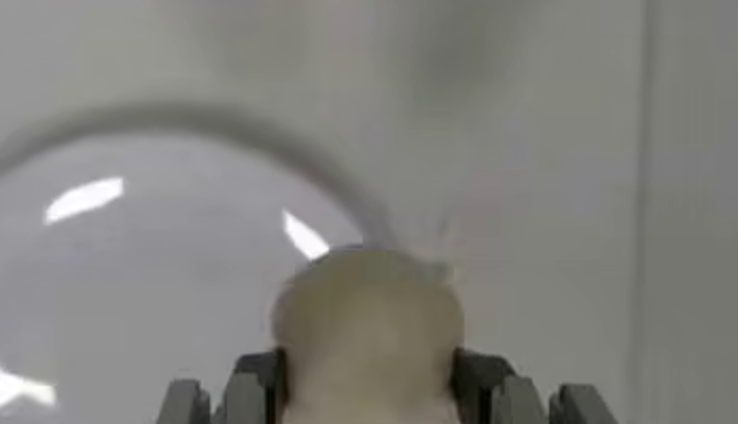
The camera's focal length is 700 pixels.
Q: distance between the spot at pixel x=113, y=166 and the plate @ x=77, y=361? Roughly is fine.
Looks like 12 centimetres.

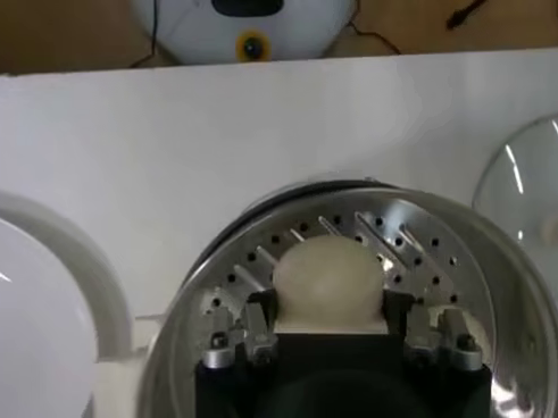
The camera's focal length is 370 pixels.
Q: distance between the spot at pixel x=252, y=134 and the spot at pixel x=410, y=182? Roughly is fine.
Looks like 20 centimetres.

